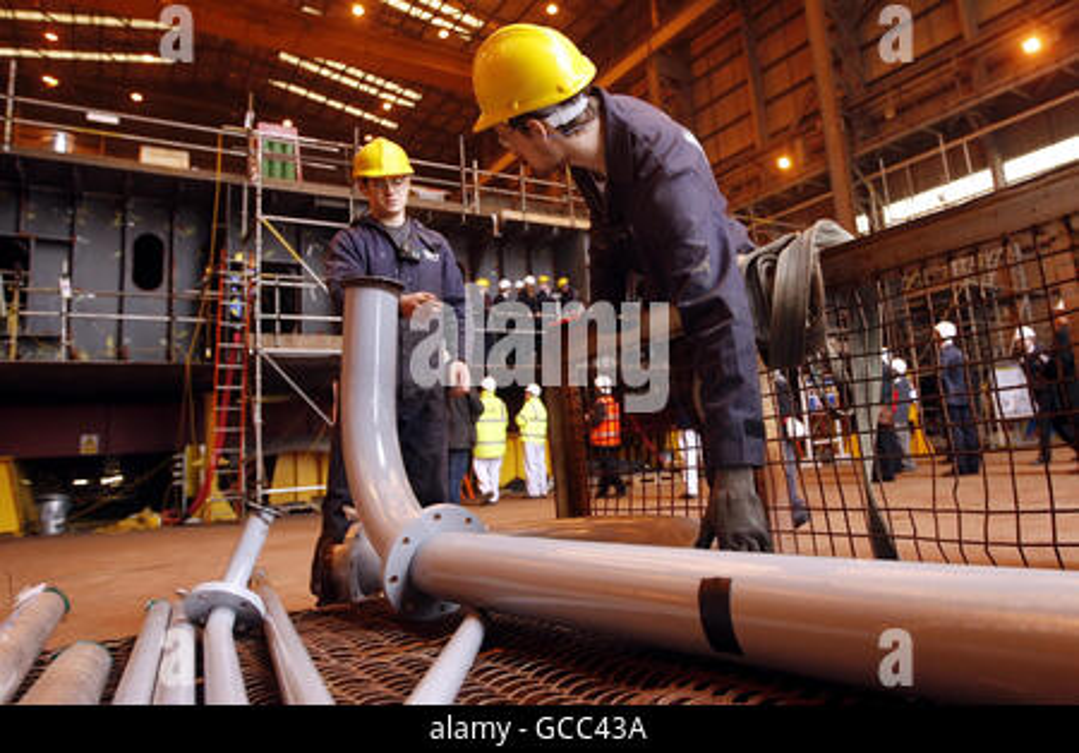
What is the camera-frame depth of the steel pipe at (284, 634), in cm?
92.9
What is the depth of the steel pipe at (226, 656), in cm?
93.0
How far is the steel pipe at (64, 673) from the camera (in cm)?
93.9
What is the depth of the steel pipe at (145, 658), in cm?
97.1
